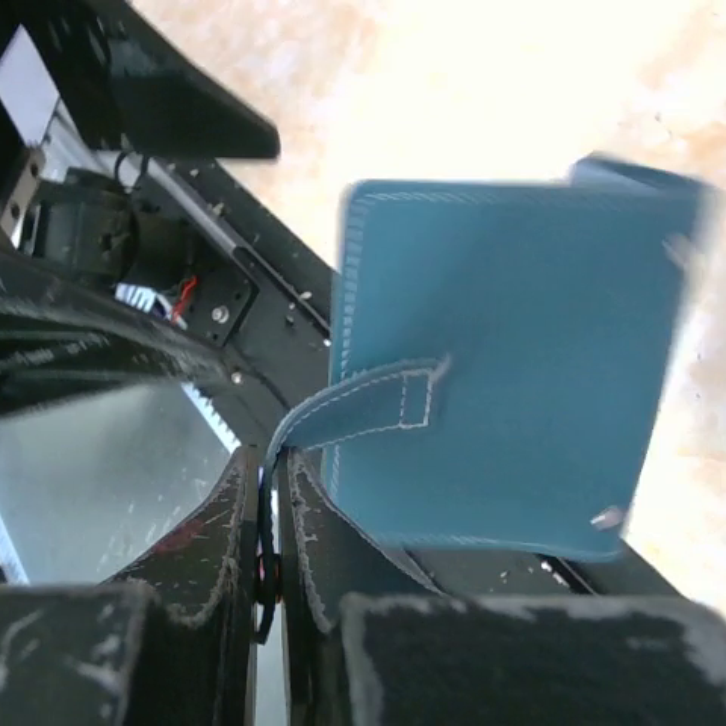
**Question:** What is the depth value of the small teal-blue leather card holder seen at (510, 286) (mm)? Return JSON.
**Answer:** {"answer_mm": 150}

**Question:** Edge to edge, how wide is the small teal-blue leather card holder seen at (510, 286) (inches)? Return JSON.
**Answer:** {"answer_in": 3.1}

